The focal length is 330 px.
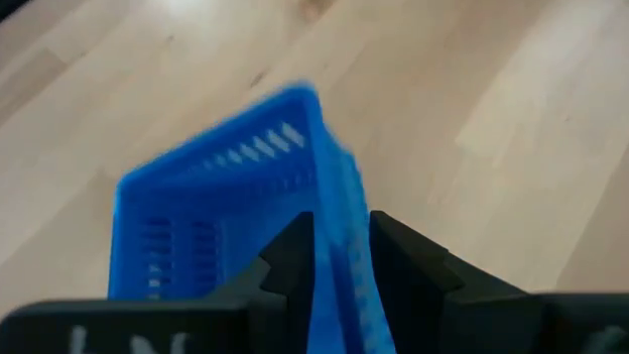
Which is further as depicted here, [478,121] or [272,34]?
[272,34]

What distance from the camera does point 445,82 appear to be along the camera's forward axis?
0.239 meters

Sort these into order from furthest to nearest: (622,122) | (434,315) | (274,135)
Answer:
(622,122) > (274,135) > (434,315)

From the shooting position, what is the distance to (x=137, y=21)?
280mm

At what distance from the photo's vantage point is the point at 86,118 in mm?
249

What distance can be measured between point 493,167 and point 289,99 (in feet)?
0.525

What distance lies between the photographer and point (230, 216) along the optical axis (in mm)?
197

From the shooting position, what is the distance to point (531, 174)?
0.211 metres

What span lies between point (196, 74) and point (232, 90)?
0.035 metres

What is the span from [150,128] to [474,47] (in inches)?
10.01

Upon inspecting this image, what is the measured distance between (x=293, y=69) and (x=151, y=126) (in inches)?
4.58

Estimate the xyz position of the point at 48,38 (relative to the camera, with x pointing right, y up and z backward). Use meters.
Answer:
(-0.234, 0.122, -0.281)

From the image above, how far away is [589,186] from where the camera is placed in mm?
206

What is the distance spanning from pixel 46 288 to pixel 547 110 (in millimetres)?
357

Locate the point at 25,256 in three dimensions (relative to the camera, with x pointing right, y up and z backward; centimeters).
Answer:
(-19.2, -5.3, -21.4)

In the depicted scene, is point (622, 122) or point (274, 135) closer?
point (274, 135)

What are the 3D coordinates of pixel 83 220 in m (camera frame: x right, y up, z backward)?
(-0.159, -0.030, -0.220)

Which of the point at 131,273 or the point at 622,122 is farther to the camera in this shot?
the point at 622,122

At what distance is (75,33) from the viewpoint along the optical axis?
0.281 meters

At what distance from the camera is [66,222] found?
0.221 metres

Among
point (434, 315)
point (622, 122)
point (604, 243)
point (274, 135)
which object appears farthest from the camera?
point (622, 122)

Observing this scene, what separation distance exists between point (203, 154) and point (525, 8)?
0.276 meters

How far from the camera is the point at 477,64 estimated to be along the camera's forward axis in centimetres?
24.3
